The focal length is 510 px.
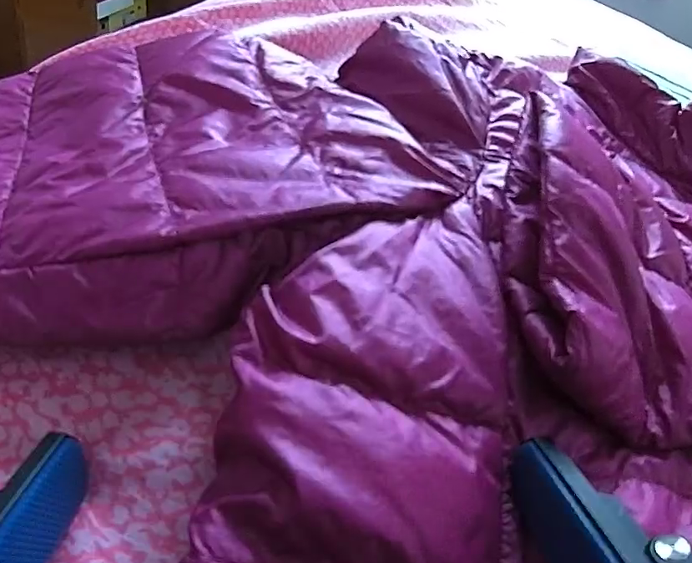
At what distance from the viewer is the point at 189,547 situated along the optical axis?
0.282 feet

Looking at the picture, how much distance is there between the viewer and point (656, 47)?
735 millimetres

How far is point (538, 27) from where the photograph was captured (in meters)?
0.513

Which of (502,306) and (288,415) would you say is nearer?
(288,415)

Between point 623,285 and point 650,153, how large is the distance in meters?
0.185

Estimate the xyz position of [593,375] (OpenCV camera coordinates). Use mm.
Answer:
(62, 23, 114)

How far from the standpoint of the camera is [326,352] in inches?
4.21

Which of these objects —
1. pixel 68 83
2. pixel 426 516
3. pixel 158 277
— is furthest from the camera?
pixel 68 83

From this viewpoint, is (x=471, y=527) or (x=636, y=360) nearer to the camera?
(x=471, y=527)

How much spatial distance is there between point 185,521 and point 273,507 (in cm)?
2.2

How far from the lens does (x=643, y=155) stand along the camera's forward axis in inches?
10.30

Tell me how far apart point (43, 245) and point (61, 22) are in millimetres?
1382

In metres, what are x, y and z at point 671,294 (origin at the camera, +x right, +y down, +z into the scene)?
(0.107, 0.004, 0.141)

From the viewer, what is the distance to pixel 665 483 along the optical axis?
11.5 centimetres

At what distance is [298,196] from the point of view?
0.132m

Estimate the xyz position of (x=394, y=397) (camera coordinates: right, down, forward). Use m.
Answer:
(0.011, 0.024, 0.106)

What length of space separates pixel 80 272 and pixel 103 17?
5.486ft

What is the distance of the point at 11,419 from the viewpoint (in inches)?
3.97

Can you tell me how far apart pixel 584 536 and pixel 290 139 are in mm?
134

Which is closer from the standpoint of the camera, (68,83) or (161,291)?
(161,291)

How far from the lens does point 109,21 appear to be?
4.585ft

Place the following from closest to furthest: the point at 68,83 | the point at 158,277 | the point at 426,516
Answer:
the point at 426,516 < the point at 158,277 < the point at 68,83

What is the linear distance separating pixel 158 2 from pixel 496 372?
195.9cm
